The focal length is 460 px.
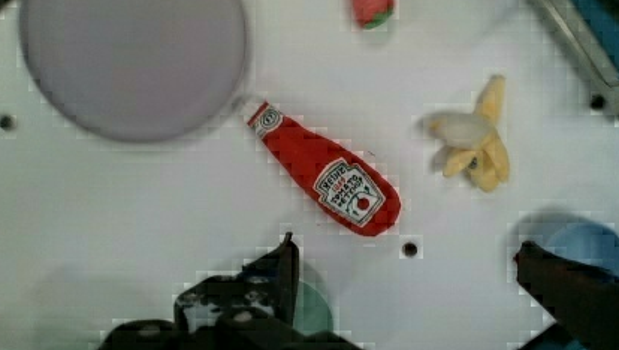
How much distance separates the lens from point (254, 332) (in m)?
0.095

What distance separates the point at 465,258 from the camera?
1.732 feet

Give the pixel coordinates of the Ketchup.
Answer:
[328, 174]

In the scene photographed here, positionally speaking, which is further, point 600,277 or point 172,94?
point 172,94

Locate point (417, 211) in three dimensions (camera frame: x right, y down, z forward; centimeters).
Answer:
(12.5, 4.2, 53.1)

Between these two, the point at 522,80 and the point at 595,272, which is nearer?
the point at 595,272

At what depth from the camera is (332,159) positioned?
1.560 ft

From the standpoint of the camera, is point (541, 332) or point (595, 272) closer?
point (595, 272)

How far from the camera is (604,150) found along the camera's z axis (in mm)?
531

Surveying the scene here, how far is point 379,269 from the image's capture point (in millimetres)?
528

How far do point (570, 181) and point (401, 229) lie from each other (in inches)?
8.00

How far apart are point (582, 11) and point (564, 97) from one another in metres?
0.097

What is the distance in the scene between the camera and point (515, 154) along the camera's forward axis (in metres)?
0.534

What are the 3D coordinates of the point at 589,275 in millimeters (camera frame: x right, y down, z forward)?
(79, 28, 129)

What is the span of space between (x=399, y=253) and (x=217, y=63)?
0.953 feet

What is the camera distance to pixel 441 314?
1.718 feet

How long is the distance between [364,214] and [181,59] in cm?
24.6

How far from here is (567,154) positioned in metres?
0.533
